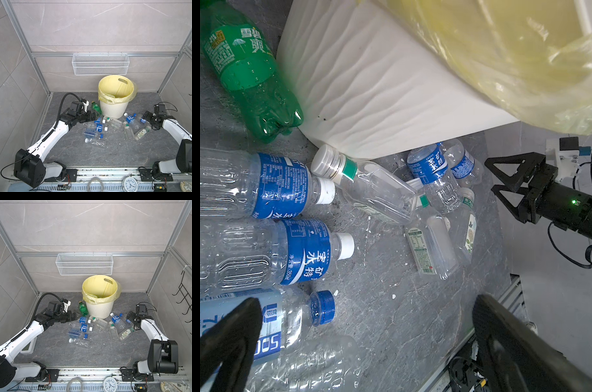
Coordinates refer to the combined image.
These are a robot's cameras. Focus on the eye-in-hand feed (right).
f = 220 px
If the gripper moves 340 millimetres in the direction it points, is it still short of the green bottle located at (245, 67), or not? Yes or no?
no
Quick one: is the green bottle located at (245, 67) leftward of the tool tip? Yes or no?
yes
